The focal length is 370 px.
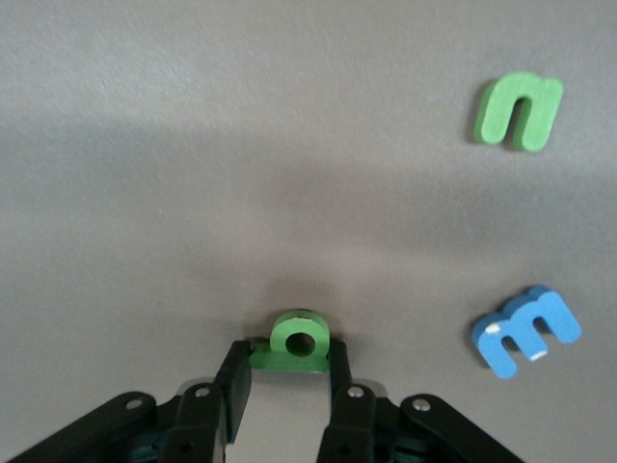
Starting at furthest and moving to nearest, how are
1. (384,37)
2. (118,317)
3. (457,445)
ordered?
1. (118,317)
2. (384,37)
3. (457,445)

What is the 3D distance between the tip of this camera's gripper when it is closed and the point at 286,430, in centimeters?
2.6

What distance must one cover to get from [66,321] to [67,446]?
0.278ft

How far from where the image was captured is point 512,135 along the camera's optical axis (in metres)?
0.135

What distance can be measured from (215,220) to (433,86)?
0.095m

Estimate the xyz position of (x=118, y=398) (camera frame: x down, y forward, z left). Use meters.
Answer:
(0.049, 0.111, 0.058)

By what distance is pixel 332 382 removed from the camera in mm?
128

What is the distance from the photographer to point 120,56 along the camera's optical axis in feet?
0.442

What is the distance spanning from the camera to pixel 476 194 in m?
0.140

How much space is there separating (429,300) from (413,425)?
57mm

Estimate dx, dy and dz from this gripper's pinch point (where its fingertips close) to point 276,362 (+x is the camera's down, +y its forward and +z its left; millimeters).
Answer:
(-12, -15, 4)

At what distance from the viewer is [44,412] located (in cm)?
17.2

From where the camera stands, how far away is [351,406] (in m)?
0.110

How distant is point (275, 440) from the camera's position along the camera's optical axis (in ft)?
0.555

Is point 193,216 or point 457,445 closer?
point 457,445

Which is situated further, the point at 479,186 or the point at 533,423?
the point at 533,423

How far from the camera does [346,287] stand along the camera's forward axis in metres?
0.151

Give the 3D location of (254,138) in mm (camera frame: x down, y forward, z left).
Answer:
(-36, 139, 21)

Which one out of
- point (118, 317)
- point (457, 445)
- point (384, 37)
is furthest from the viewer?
point (118, 317)

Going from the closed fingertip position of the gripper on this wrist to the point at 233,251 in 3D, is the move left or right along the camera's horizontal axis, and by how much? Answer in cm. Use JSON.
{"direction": "left", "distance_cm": 2.1}

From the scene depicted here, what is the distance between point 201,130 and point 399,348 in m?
0.118

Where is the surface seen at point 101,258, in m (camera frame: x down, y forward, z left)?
(0.009, 0.153, 0.087)

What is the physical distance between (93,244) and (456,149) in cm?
14.8

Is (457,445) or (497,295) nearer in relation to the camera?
(457,445)

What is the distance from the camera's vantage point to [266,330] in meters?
0.157

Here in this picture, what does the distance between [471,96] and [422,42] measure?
26 mm

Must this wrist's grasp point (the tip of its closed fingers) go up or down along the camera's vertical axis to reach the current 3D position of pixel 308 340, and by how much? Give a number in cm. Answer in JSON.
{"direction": "up", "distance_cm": 1.8}
